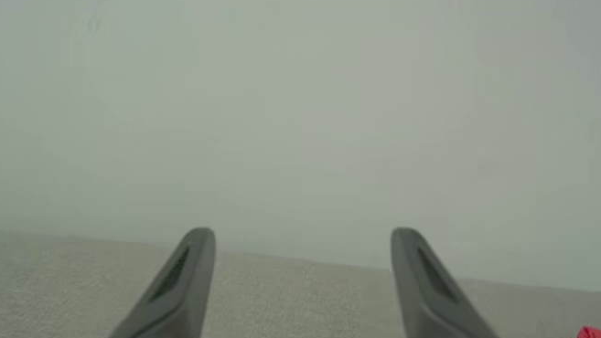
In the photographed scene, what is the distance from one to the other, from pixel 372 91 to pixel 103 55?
0.386m

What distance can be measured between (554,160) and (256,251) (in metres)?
0.436

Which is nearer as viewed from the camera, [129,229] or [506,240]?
[506,240]

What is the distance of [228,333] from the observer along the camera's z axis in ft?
1.112

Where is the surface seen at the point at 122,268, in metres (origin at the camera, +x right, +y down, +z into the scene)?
(-0.183, 0.101, 0.449)

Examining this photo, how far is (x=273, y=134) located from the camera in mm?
638

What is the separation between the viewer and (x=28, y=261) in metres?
0.462

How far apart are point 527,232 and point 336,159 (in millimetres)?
280

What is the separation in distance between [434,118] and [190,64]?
0.338 meters

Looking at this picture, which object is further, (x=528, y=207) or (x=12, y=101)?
(x=12, y=101)

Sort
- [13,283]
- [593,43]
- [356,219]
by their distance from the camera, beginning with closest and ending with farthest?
[13,283]
[593,43]
[356,219]

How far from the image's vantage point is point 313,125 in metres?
0.624

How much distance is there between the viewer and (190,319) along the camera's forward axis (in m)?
0.083

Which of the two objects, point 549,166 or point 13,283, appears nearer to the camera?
point 13,283

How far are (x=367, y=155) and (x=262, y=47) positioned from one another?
7.93 inches

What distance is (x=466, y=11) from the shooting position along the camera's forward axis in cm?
55.0

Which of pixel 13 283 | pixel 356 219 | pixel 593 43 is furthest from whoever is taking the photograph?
pixel 356 219

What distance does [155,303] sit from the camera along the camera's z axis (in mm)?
81

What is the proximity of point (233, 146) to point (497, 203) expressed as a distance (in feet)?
1.227

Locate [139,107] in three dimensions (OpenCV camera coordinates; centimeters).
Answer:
(-23.7, -9.1, 66.7)

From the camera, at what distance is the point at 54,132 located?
2.321 ft

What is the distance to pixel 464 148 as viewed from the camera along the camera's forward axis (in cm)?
59.2

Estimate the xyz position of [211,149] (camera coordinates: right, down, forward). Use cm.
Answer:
(-13.1, -2.9, 66.2)
